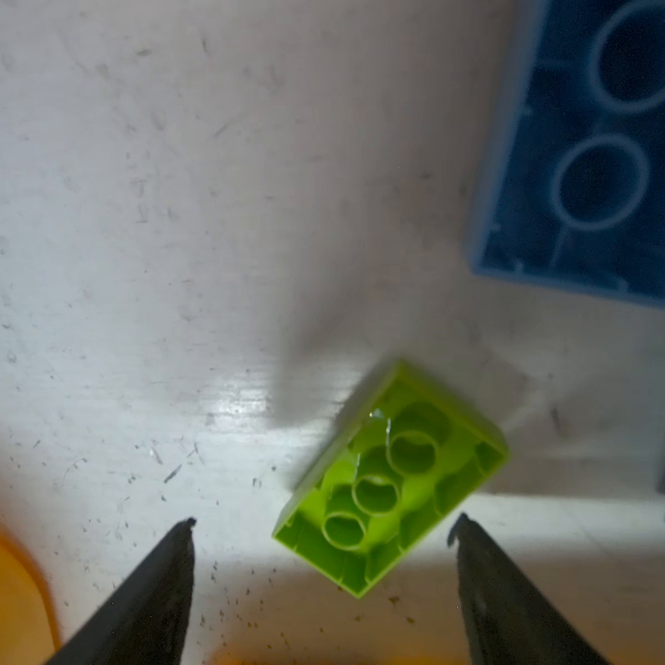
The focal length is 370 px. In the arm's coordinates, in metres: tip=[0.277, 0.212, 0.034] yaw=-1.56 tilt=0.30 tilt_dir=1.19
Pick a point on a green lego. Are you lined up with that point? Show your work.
Green lego: at (408, 458)
Spot straight below the gripper: (335, 504)
Error right in the picture ≈ 0.019 m
Error up in the picture ≈ 0.018 m
Picture right, in the arm's axes = (cos(yaw), sin(yaw)) = (cos(-1.56), sin(-1.56)) = (0.011, -1.000)
Picture up, in the arm's axes = (-sin(yaw), cos(yaw)) = (1.000, 0.011)
Move = error right × picture right + error up × picture up = 0.019 × (0.011, -1.000) + 0.018 × (1.000, 0.011) = (0.018, -0.019) m
New position = tip + move = (0.277, 0.212) + (0.018, -0.019) = (0.295, 0.193) m
Distance to move = √(0.018² + (-0.019)²) = 0.026 m
Lined up (within 0.02 m)? 0.026 ≥ 0.02, so no
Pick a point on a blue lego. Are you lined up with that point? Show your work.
Blue lego: at (637, 84)
Spot straight below the gripper: (335, 504)
Error right in the picture ≈ 0.048 m
Error up in the picture ≈ 0.092 m
Picture right, in the arm's axes = (cos(yaw), sin(yaw)) = (cos(-1.56), sin(-1.56)) = (0.011, -1.000)
Picture up, in the arm's axes = (-sin(yaw), cos(yaw)) = (1.000, 0.011)
Move = error right × picture right + error up × picture up = 0.048 × (0.011, -1.000) + 0.092 × (1.000, 0.011) = (0.093, -0.047) m
New position = tip + move = (0.277, 0.212) + (0.093, -0.047) = (0.370, 0.165) m
Distance to move = √(0.093² + (-0.047)²) = 0.104 m
Lined up (within 0.02 m)? 0.104 ≥ 0.02, so no
